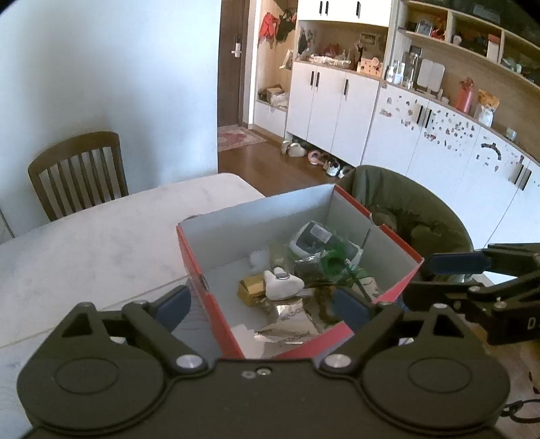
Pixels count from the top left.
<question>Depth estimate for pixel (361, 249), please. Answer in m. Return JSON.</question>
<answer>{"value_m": 0.35}</answer>
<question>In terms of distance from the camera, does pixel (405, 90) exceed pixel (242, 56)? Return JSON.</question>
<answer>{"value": false}</answer>
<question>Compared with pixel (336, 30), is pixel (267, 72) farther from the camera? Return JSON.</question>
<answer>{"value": true}</answer>
